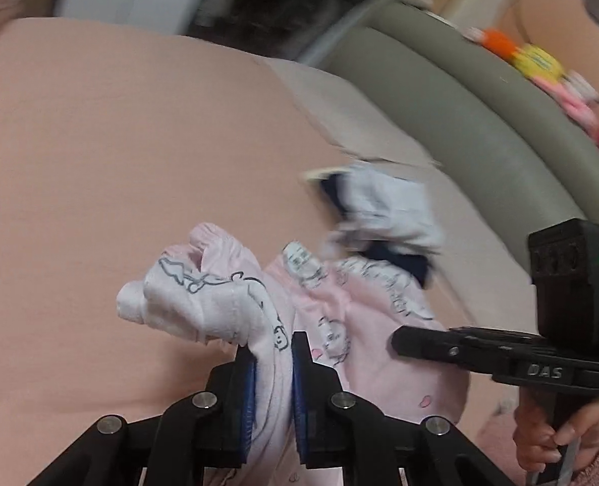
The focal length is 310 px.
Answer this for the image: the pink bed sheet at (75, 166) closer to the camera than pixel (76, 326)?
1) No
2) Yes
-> 1
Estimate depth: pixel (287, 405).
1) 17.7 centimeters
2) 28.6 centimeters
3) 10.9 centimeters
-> 3
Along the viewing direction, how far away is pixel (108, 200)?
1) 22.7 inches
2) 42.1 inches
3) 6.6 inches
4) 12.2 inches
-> 4
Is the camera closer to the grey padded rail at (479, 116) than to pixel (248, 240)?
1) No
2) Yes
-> 1
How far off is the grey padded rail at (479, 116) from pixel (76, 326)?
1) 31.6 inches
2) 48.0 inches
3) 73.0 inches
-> 2
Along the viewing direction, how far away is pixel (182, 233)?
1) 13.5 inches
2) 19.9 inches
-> 1
